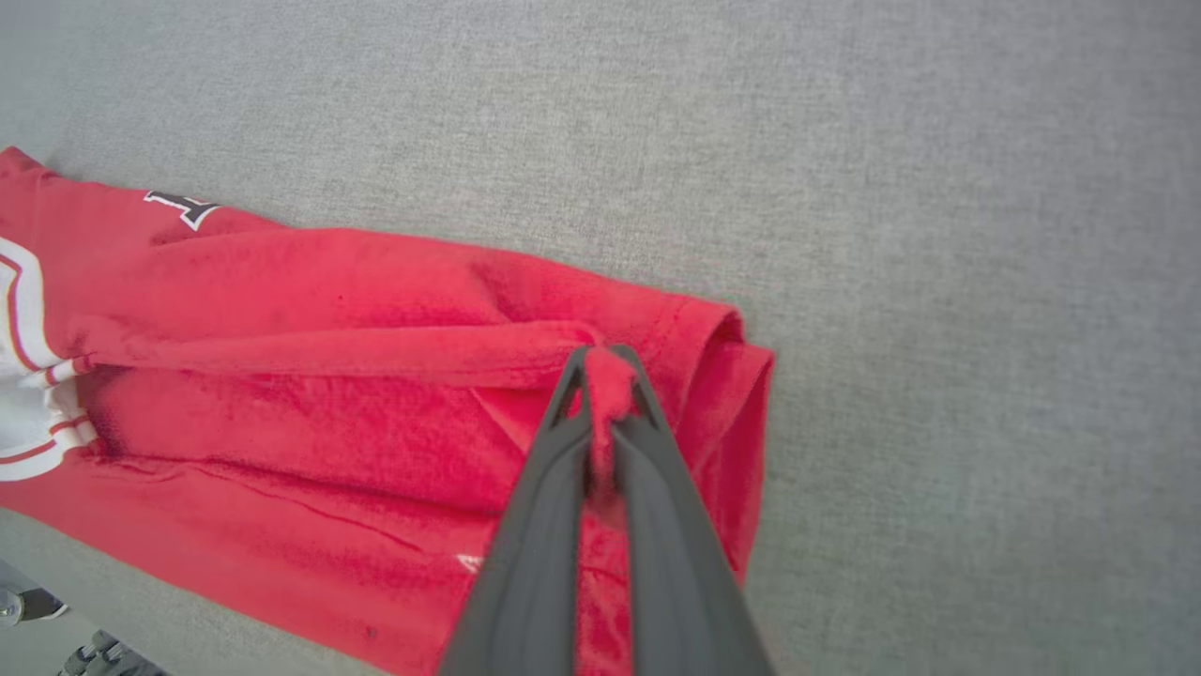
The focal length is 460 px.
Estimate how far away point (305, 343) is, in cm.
16.7
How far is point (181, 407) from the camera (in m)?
0.198
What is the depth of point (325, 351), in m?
0.164
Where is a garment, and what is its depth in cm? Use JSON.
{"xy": [285, 378], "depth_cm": 18.2}
